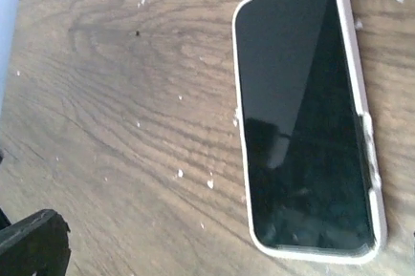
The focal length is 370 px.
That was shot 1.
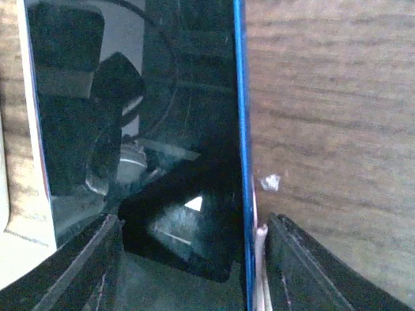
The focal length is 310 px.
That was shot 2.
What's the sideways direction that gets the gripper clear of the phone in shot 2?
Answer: right
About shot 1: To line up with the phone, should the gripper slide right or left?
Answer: right
